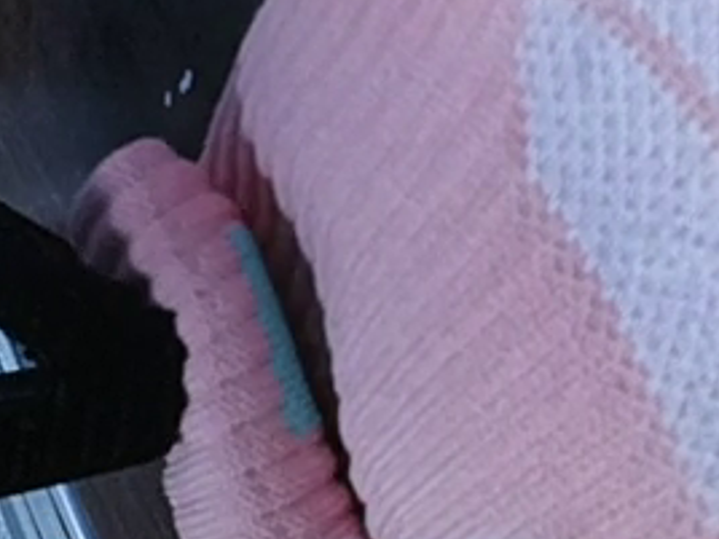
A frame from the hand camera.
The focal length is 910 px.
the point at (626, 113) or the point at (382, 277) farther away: The point at (382, 277).
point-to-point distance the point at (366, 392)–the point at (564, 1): 0.043 metres.
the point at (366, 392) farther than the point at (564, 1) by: 0.025 metres.
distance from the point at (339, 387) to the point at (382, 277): 0.014 metres.
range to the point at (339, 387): 0.093 metres.
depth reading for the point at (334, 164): 0.091 metres.
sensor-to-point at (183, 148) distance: 0.134 metres.
